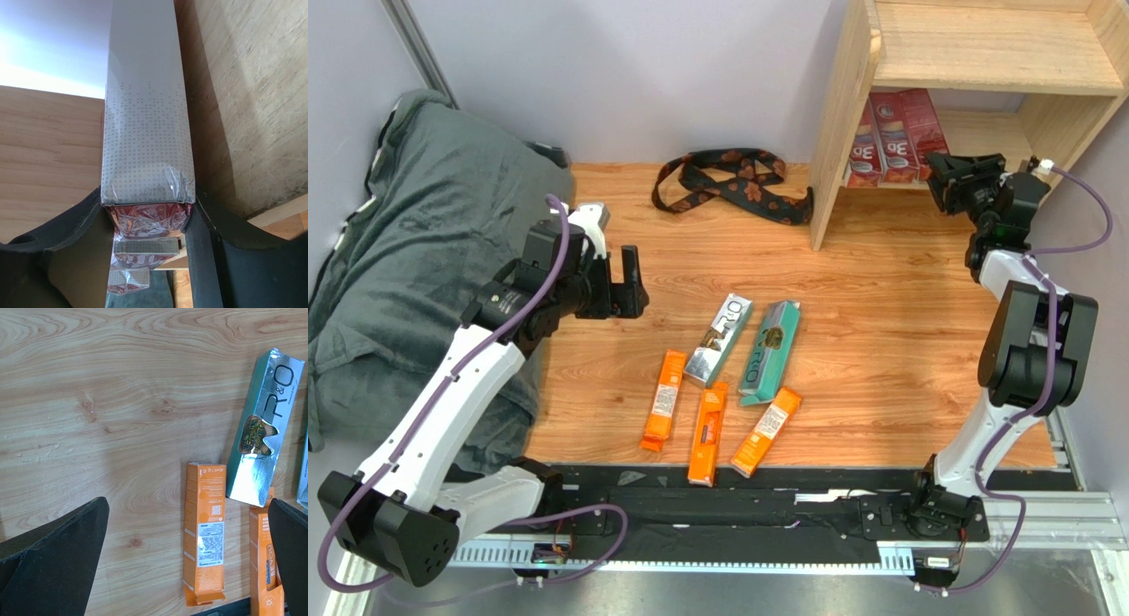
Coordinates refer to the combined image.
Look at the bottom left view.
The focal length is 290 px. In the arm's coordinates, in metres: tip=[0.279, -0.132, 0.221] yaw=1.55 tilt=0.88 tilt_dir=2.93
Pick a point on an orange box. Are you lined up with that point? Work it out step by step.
Orange box: pixel (205, 530)
Spot straight below the gripper: (149, 481)
Gap right in the picture ≈ 0.062 m
Gap up in the picture ≈ -0.057 m
Picture right, in the arm's axes = (cos(yaw), sin(yaw)) = (cos(1.55), sin(1.55)) = (0.021, 1.000)
Picture up, in the arm's axes = (-sin(yaw), cos(yaw)) = (-1.000, 0.021)
Move = gap right · picture right + gap up · picture up = 0.062 · (0.021, 1.000) + (-0.057) · (-1.000, 0.021) = (0.058, 0.061) m
Goal = tip + move = (0.279, -0.132) + (0.058, 0.061) = (0.337, -0.071) m
Distance to move = √(0.058² + 0.061²) = 0.084 m
Lined up (within 0.02 m)? 0.084 ≥ 0.02, so no
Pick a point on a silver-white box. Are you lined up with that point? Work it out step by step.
Silver-white box: pixel (264, 434)
Spot straight below the gripper: (149, 481)
Gap right in the picture ≈ 0.132 m
Gap up in the picture ≈ 0.059 m
Picture right, in the arm's axes = (cos(yaw), sin(yaw)) = (cos(1.55), sin(1.55)) = (0.021, 1.000)
Picture up, in the arm's axes = (-sin(yaw), cos(yaw)) = (-1.000, 0.021)
Move = gap right · picture right + gap up · picture up = 0.132 · (0.021, 1.000) + 0.059 · (-1.000, 0.021) = (-0.056, 0.133) m
Goal = tip + move = (0.279, -0.132) + (-0.056, 0.133) = (0.223, 0.001) m
Distance to move = √((-0.056)² + 0.133²) = 0.144 m
Lined up (within 0.02 m)? 0.144 ≥ 0.02, so no
